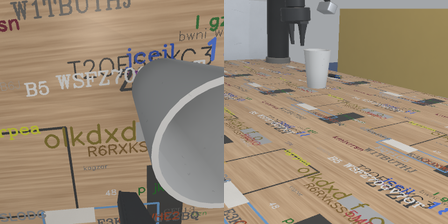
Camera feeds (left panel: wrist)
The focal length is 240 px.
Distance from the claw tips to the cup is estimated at 10.6 cm.
